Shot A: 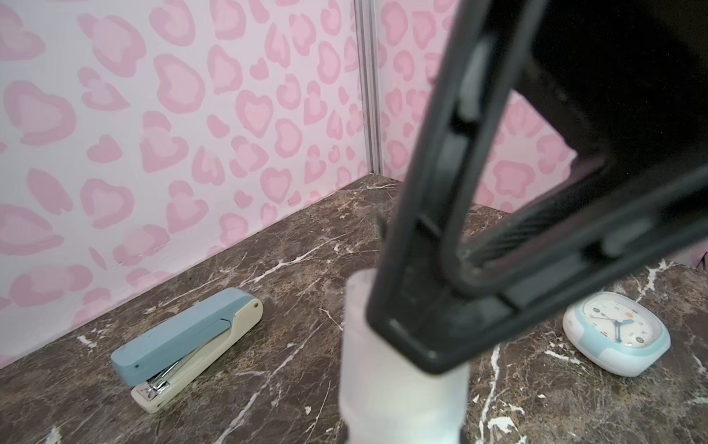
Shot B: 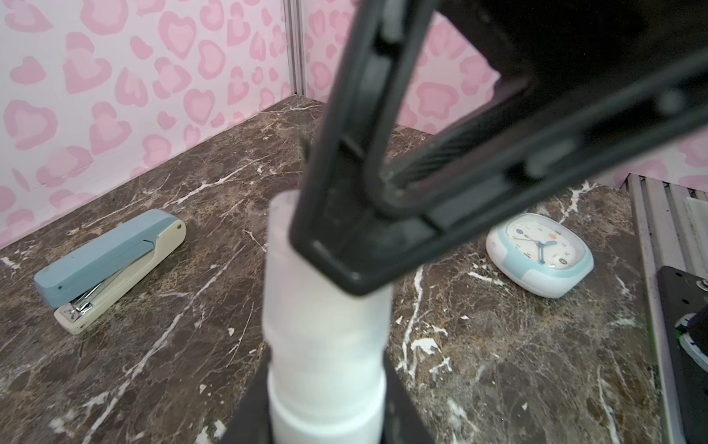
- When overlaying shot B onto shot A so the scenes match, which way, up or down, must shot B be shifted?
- Down
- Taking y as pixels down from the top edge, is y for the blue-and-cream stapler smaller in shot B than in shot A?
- Yes
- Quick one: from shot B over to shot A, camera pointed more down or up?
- Up
